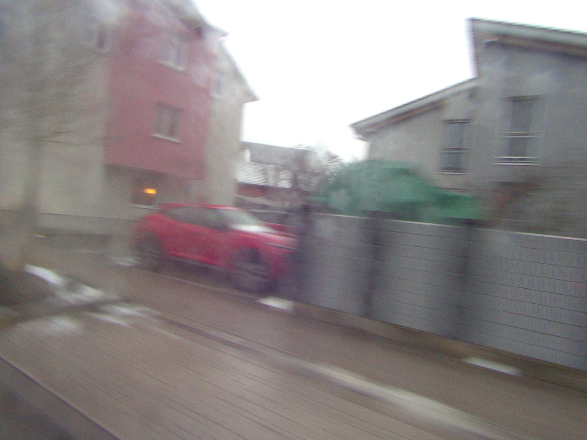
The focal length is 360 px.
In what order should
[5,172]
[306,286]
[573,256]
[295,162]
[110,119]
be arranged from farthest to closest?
1. [295,162]
2. [110,119]
3. [5,172]
4. [306,286]
5. [573,256]

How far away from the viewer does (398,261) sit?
16.2 ft

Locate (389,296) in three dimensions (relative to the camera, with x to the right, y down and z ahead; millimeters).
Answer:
(1289, 1002, 4915)

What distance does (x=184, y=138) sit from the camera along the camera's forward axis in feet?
48.9

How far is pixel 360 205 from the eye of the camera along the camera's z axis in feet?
22.0

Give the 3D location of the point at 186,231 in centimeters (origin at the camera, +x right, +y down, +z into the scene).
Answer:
(-226, 22, 755)

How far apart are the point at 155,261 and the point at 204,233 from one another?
1446mm

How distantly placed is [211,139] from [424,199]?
537 inches

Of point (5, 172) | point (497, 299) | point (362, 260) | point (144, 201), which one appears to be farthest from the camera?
point (144, 201)

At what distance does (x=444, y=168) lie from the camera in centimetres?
1646

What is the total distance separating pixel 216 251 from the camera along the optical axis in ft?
23.7

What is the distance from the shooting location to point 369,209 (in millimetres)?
6297

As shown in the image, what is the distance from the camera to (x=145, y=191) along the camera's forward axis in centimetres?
1537

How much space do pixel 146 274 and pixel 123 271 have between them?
0.56m

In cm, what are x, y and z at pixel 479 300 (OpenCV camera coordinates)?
(224, 93, 440)

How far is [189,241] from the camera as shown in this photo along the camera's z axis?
24.5 ft

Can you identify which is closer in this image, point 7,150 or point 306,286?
point 306,286

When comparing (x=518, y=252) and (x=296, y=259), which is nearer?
(x=518, y=252)

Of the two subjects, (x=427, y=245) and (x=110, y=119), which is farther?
(x=110, y=119)

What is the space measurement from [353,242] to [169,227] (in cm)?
431

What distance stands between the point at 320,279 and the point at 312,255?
370 millimetres

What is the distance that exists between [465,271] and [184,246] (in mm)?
5355

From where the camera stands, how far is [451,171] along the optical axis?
16185 mm
